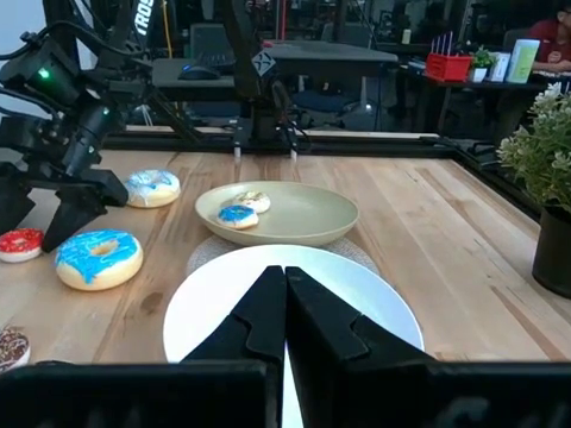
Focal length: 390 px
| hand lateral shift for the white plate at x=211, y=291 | Left by 0.05 m |
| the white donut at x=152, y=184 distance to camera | 0.53 m |
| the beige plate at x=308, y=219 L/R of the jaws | Right |
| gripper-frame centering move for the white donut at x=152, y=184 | Left by 0.14 m; down by 0.09 m |
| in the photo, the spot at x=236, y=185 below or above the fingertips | Above |
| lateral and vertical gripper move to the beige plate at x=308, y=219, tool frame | Right by 0.06 m; down by 0.12 m |
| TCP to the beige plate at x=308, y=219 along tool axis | 0.36 m |
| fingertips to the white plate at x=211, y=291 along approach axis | 0.19 m |
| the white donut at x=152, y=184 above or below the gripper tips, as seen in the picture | Above |
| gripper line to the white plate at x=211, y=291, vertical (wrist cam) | Down by 0.12 m |
